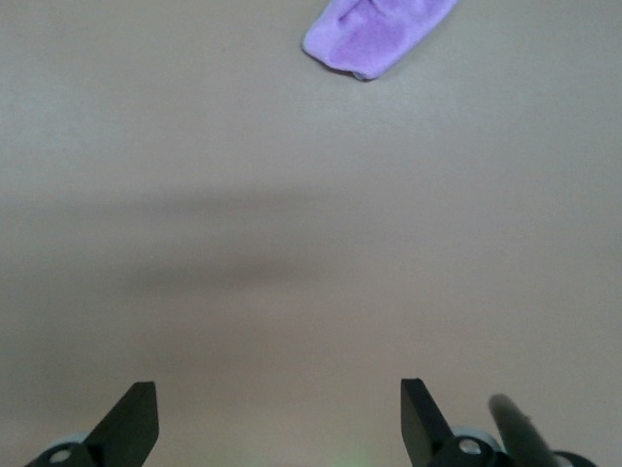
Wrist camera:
extra camera distance pixel (305, 322) compared to the towel near (385, 22) ... 92 mm.
depth to pixel (507, 53) ... 529 mm.
pixel (222, 13) z distance from camera ... 524 mm.
depth reading for pixel (564, 406) ... 629 mm.
pixel (217, 458) vs pixel (601, 193) farther ... Pixel (217, 458).
